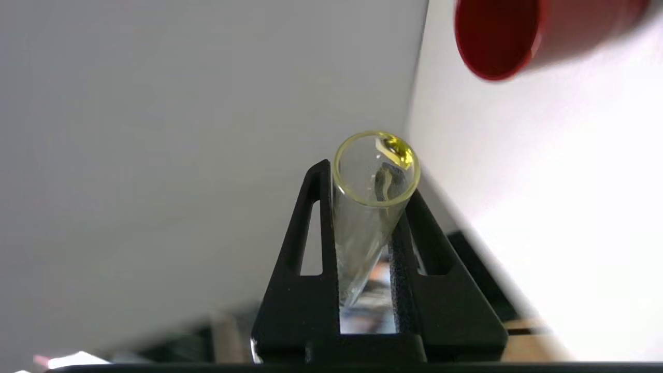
**Looking at this photo, what's the depth of point (164,159) in mm? No need to be exact.**
474 mm.

**depth check: point (662,234) vs point (608,306), which is farther**
Point (608,306).

**Which of point (639,135) or point (82,115) is the shorter distance from the camera?**
Point (639,135).

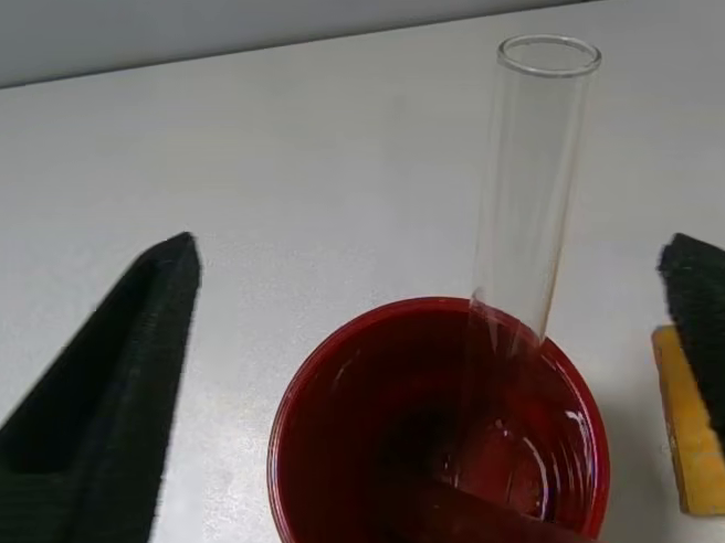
**Looking at this photo, what's the depth of point (639,178) in mm? No need to be exact.**
282 mm.

**depth check: point (501,479) vs point (138,176), which is farther**
Point (138,176).

**Which of point (220,390) or point (514,450) is the shorter distance from the camera?**
Point (514,450).

